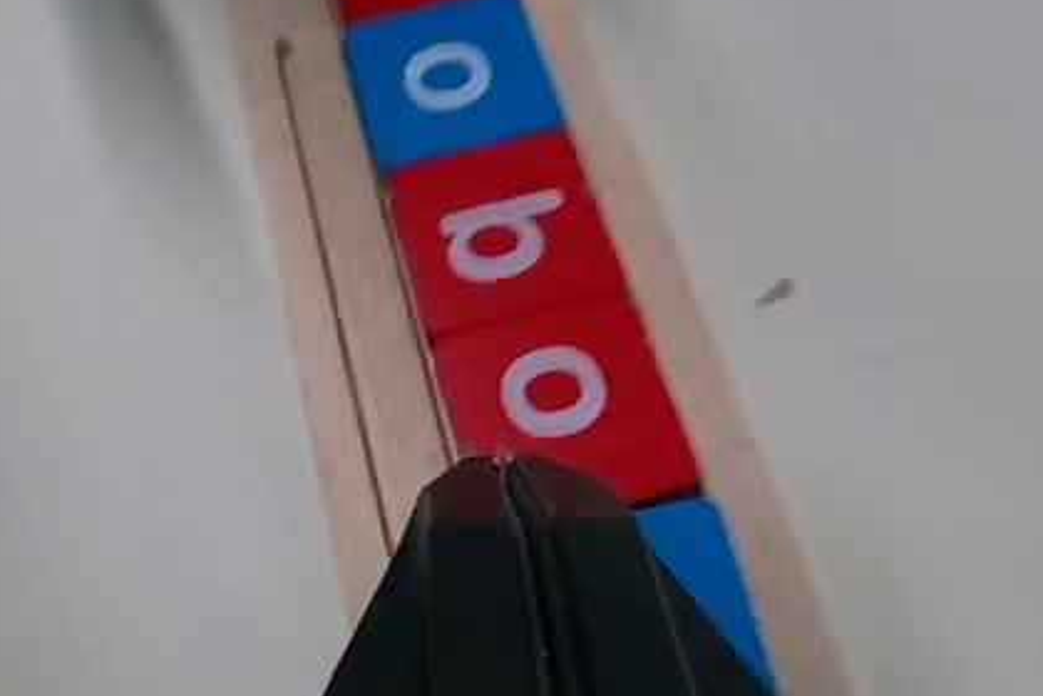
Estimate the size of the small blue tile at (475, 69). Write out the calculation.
Real size ≈ 3.1 cm
Edge pixels: (357, 101), (540, 52)
Size in pixels = √((540 - 357)² + (101 - 52)²) = 189 px
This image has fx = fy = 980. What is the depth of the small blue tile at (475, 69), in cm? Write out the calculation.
Depth = focal length × real size / size in pixels = 980 × 3.1 / 189 = 16.1 cm
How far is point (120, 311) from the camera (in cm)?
17.8
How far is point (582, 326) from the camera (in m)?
0.139
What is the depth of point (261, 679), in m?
0.149
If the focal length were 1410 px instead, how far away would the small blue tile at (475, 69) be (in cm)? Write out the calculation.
Depth = focal length × real size / size in pixels = 1410 × 3.1 / 189 = 23.1 cm
